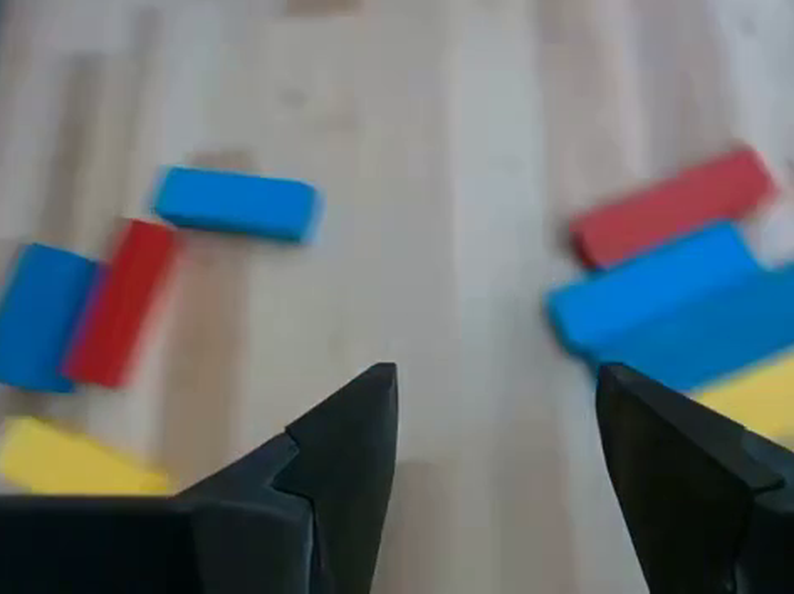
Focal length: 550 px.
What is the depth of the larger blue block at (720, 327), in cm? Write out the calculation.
Real size ~ 2.7 cm
Edge pixels: (708, 298), (737, 369)
Size in pixels = sqrt((737 - 708)**2 + (369 - 298)**2) = 77 px
Depth = focal length * real size / size in pixels = 550 * 2.7 / 77 = 19.3 cm
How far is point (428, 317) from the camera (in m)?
0.23
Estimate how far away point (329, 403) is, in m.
0.09
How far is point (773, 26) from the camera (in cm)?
24.1
